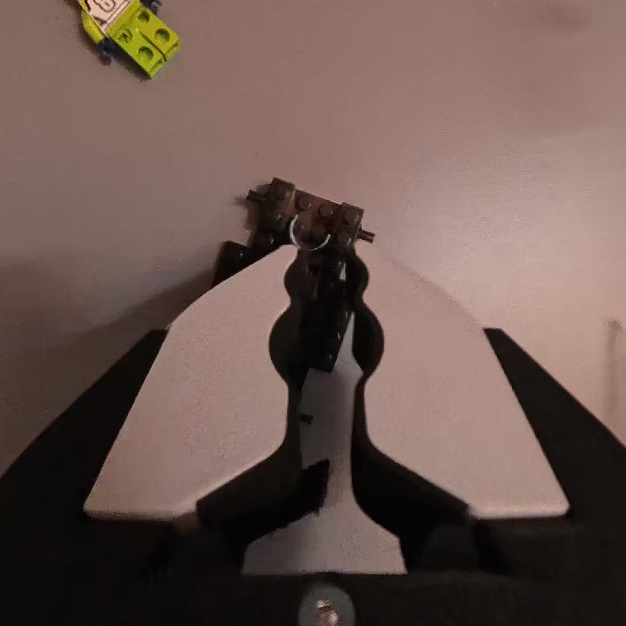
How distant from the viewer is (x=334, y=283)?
161mm

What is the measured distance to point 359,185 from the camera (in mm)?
166

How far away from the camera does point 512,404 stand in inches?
3.12

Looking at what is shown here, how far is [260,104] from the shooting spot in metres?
0.162

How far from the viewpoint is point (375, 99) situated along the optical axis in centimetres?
16.4

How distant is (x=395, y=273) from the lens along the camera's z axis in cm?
11.2

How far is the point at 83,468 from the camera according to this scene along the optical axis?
0.233 ft

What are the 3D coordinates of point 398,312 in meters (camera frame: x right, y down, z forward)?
(0.018, -0.001, 0.099)

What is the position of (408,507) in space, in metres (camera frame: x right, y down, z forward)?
(0.014, 0.028, 0.071)

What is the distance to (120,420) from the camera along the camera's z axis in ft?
0.256

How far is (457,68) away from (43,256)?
15.9 cm

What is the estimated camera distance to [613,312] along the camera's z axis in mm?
176

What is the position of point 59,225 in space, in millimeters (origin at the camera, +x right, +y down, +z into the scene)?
(-84, -30, 160)

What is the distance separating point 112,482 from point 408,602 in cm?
4.2
